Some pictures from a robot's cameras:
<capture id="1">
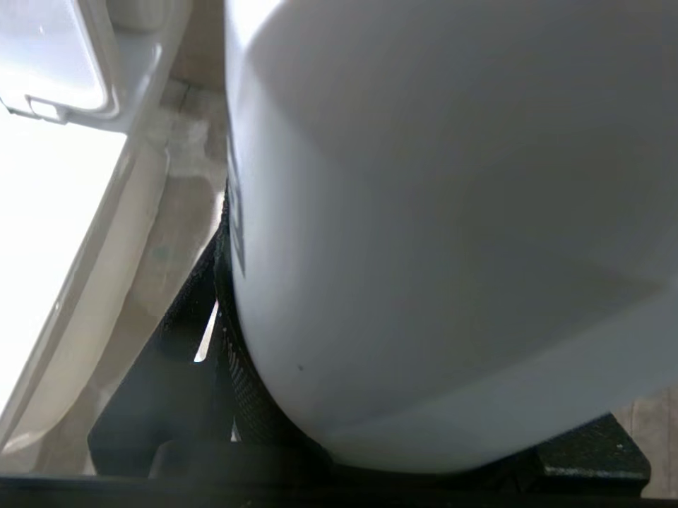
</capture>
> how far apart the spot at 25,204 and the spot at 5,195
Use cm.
Best guess: 1.5 centimetres.
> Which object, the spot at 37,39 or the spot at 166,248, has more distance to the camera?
Farther: the spot at 166,248
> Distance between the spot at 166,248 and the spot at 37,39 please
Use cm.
Close to 52.0 centimetres.
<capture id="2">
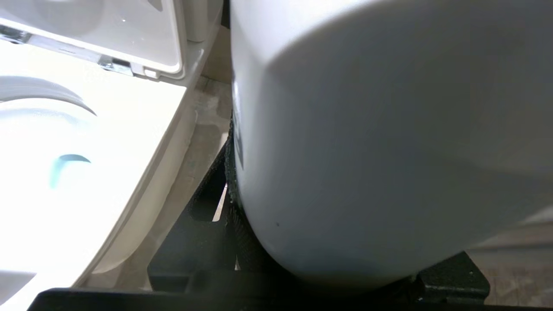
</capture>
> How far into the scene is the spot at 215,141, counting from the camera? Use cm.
Depth: 93.3 centimetres.
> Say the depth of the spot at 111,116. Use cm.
The depth is 44.7 centimetres.
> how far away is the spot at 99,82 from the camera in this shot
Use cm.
It's about 45.2 centimetres away.
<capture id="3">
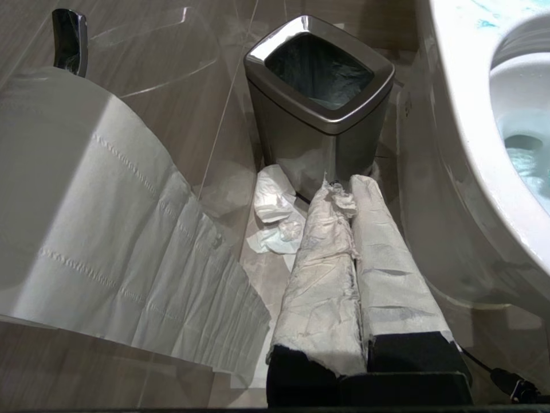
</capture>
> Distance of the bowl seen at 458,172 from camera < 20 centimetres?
Nope.
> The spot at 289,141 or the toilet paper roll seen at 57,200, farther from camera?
The spot at 289,141 is the farther one.
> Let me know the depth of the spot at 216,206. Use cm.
Close to 58.5 centimetres.
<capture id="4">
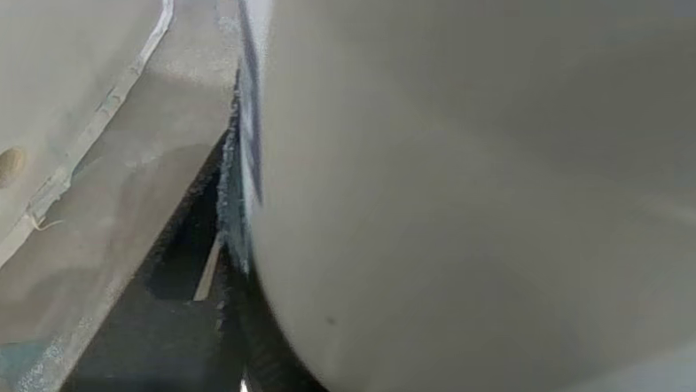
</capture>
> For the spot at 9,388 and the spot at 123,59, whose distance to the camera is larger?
The spot at 123,59 sits farther back.
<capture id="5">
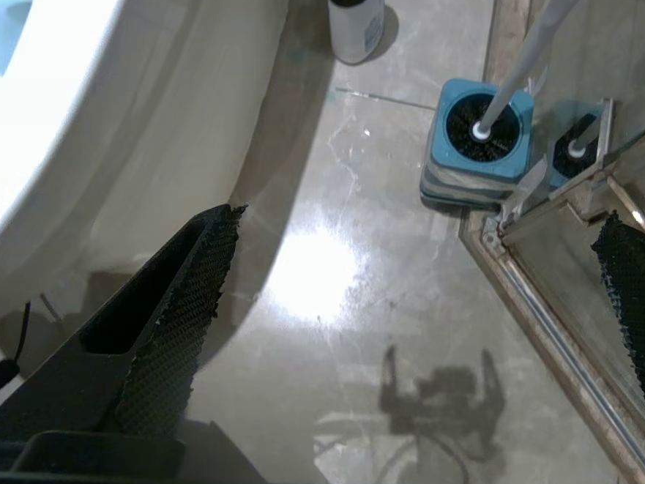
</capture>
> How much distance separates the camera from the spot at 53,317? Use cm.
Depth: 65.1 centimetres.
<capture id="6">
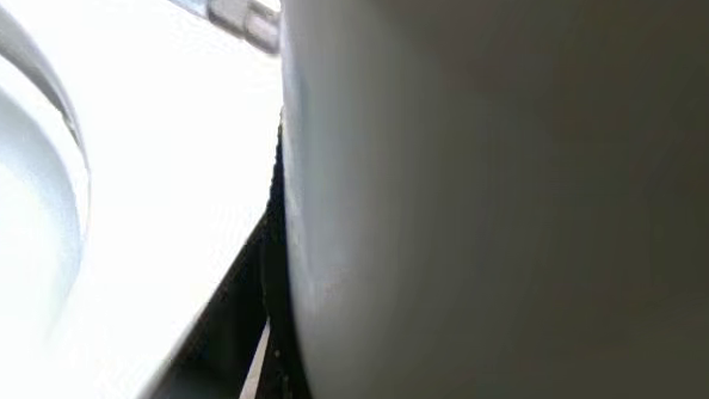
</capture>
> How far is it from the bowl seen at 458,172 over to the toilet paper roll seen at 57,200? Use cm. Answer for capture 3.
About 36.2 centimetres apart.
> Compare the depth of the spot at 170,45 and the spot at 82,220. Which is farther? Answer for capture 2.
That would be the spot at 82,220.
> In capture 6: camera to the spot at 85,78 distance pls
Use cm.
39.7 centimetres.
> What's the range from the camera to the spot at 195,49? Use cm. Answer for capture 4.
About 30.9 centimetres from the camera.
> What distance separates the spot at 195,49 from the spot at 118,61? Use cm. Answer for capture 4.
Somewhere around 4.8 centimetres.
